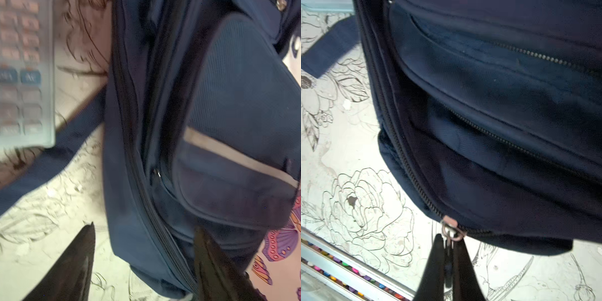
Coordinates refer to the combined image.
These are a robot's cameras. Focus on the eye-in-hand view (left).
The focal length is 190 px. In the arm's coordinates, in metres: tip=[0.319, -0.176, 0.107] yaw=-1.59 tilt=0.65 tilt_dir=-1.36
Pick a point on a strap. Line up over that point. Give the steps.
Strap: at (17, 192)
Where the gripper would land: (76, 160)
Offset right in the image ≈ -0.046 m
Offset up in the image ≈ -0.008 m
Image right, in the arm's axes = (cos(yaw), sin(yaw)) = (cos(-1.59), sin(-1.59)) = (-0.019, -1.000)
Image up, in the arm's axes = (-sin(yaw), cos(yaw)) = (1.000, -0.019)
Move = offset right × image right + offset up × image up = -0.046 × (-0.019, -1.000) + (-0.008) × (1.000, -0.019) = (-0.007, 0.046) m
Target = tip + move = (0.319, -0.176) + (-0.007, 0.046) = (0.312, -0.130) m
Distance to move = √((-0.007)² + 0.046²) = 0.047 m
Lined up already (within 0.02 m)? 0.047 ≥ 0.02, so no
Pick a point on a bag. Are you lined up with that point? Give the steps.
Bag: at (220, 111)
Where the gripper would land: (76, 160)
Offset right in the image ≈ 0.097 m
Offset up in the image ≈ 0.043 m
Image right, in the arm's axes = (cos(yaw), sin(yaw)) = (cos(-1.59), sin(-1.59)) = (-0.019, -1.000)
Image up, in the arm's axes = (-sin(yaw), cos(yaw)) = (1.000, -0.019)
Move = offset right × image right + offset up × image up = 0.097 × (-0.019, -1.000) + 0.043 × (1.000, -0.019) = (0.041, -0.098) m
Target = tip + move = (0.319, -0.176) + (0.041, -0.098) = (0.360, -0.274) m
Distance to move = √(0.041² + (-0.098)²) = 0.106 m
Lined up (within 0.02 m)? 0.106 ≥ 0.02, so no
